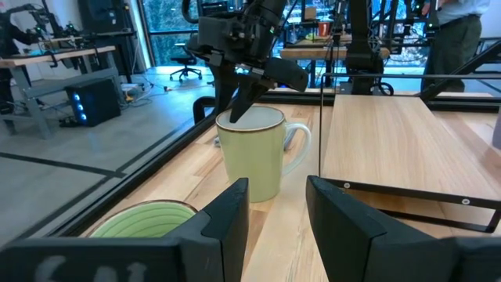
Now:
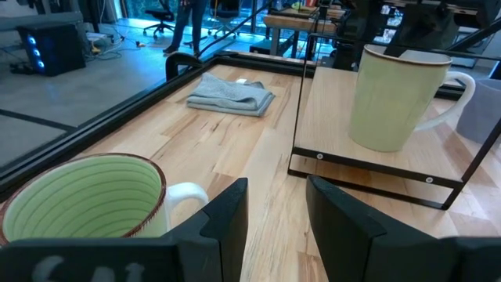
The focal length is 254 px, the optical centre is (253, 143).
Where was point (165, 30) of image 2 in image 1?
[189, 73]
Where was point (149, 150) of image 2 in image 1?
[184, 191]
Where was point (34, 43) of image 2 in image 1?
[78, 99]
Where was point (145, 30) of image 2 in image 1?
[171, 75]
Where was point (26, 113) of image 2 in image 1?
[71, 162]
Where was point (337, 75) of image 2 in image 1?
[356, 101]
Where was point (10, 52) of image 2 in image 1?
[59, 109]
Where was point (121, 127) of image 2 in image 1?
[158, 171]
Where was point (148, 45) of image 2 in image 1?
[174, 89]
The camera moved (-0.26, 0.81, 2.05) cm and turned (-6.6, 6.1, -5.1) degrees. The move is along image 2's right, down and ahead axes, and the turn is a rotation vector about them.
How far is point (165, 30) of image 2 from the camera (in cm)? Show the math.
Match in image 1: (189, 73)
Lens distortion: small
With the camera's turn undone = (189, 73) rotated by (6.6, -6.1, 5.1) degrees = (164, 30)
Parallax in x = 164 − 165 = -1 px, too small to triangulate
Depth ≈ 499.1 cm
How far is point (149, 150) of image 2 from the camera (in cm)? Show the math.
Match in image 1: (184, 191)
Lens distortion: small
With the camera's turn undone = (184, 191) rotated by (6.6, -6.1, 5.1) degrees = (152, 155)
Parallax in y = 155 − 150 = 5 px, too small to triangulate
Depth ≈ 37.6 cm
